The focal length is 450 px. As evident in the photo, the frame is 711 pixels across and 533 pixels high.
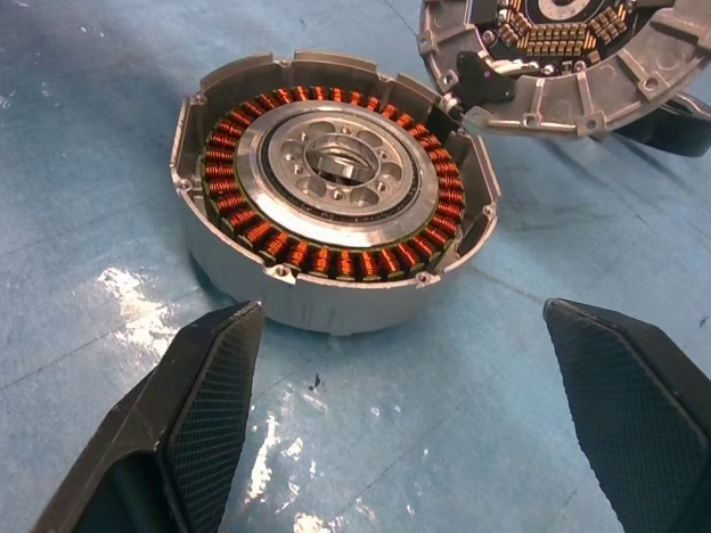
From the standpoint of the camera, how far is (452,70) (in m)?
0.153

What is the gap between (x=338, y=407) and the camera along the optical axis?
0.404 feet

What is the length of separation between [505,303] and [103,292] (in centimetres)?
12.6

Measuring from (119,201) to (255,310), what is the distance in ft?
0.252

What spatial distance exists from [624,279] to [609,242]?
1.7 centimetres

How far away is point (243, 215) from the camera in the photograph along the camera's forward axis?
0.383 ft

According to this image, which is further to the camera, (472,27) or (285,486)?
(472,27)

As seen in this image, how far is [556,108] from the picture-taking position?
137 mm

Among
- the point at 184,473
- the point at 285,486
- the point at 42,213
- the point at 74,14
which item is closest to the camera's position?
the point at 184,473

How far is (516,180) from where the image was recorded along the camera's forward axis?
188mm

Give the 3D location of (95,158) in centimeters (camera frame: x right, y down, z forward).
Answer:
(-8.8, -3.7, 15.1)

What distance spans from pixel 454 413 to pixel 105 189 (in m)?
0.130

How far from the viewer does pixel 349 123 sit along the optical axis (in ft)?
0.476

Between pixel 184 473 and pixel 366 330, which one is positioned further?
pixel 366 330

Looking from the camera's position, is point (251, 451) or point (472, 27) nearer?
point (251, 451)

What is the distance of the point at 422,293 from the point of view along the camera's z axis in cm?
11.4

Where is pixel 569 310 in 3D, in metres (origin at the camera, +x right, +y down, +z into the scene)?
(0.044, 0.009, 0.092)

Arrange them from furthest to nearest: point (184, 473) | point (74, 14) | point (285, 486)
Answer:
point (74, 14)
point (285, 486)
point (184, 473)

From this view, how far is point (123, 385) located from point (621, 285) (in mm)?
171

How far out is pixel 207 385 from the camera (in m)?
0.071

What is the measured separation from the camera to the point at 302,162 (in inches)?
5.12

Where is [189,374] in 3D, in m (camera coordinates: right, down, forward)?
(-0.026, 0.017, 0.069)

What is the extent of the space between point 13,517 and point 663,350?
133mm
